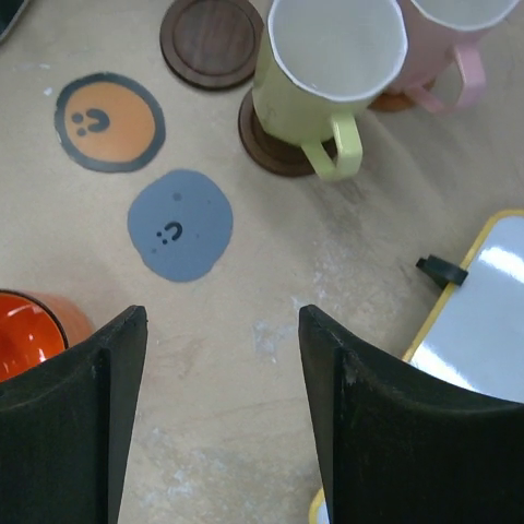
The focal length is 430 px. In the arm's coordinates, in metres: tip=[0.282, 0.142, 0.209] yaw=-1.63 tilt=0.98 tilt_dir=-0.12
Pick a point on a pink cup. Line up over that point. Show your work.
Pink cup: at (448, 30)
Where the gripper would land: (205, 307)
Gap right in the picture ≈ 0.143 m
Gap up in the picture ≈ 0.166 m
Picture right, in the arm's axes = (cos(yaw), sin(yaw)) = (cos(-1.63), sin(-1.63)) = (-0.059, -0.998)
Picture up, in the arm's axes = (-sin(yaw), cos(yaw)) = (0.998, -0.059)
Move = gap right × picture right + gap up × picture up = 0.143 × (-0.059, -0.998) + 0.166 × (0.998, -0.059) = (0.157, -0.153) m
Target = tip + move = (0.282, 0.142) + (0.157, -0.153) = (0.439, -0.011) m
Length of the move = √(0.157² + (-0.153)²) = 0.219 m
Already lined up (within 0.02 m)? 0.219 ≥ 0.02, so no
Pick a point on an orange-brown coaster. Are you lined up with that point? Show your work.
Orange-brown coaster: at (110, 120)
Where the gripper would land: (205, 307)
Gap right in the picture ≈ -0.077 m
Gap up in the picture ≈ 0.154 m
Picture right, in the arm's axes = (cos(yaw), sin(yaw)) = (cos(-1.63), sin(-1.63)) = (-0.059, -0.998)
Picture up, in the arm's axes = (-sin(yaw), cos(yaw)) = (0.998, -0.059)
Move = gap right × picture right + gap up × picture up = -0.077 × (-0.059, -0.998) + 0.154 × (0.998, -0.059) = (0.158, 0.068) m
Target = tip + move = (0.282, 0.142) + (0.158, 0.068) = (0.440, 0.210) m
Length of the move = √(0.158² + 0.068²) = 0.172 m
Lined up (within 0.02 m)? 0.172 ≥ 0.02, so no
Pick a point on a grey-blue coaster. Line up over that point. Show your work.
Grey-blue coaster: at (180, 217)
Where the gripper would land: (205, 307)
Gap right in the picture ≈ -0.019 m
Gap up in the picture ≈ 0.073 m
Picture right, in the arm's axes = (cos(yaw), sin(yaw)) = (cos(-1.63), sin(-1.63)) = (-0.059, -0.998)
Picture up, in the arm's axes = (-sin(yaw), cos(yaw)) = (0.998, -0.059)
Move = gap right × picture right + gap up × picture up = -0.019 × (-0.059, -0.998) + 0.073 × (0.998, -0.059) = (0.074, 0.015) m
Target = tip + move = (0.282, 0.142) + (0.074, 0.015) = (0.356, 0.157) m
Length of the move = √(0.074² + 0.015²) = 0.076 m
Already lined up (within 0.02 m)? 0.076 ≥ 0.02, so no
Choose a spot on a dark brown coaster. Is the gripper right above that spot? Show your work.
Dark brown coaster: at (282, 158)
Where the gripper would land: (205, 307)
Gap right in the picture ≈ 0.064 m
Gap up in the picture ≈ 0.121 m
Picture right, in the arm's axes = (cos(yaw), sin(yaw)) = (cos(-1.63), sin(-1.63)) = (-0.059, -0.998)
Picture up, in the arm's axes = (-sin(yaw), cos(yaw)) = (0.998, -0.059)
Move = gap right × picture right + gap up × picture up = 0.064 × (-0.059, -0.998) + 0.121 × (0.998, -0.059) = (0.117, -0.071) m
Target = tip + move = (0.282, 0.142) + (0.117, -0.071) = (0.399, 0.071) m
Length of the move = √(0.117² + (-0.071)²) = 0.137 m
Lined up (within 0.02 m)? 0.137 ≥ 0.02, so no
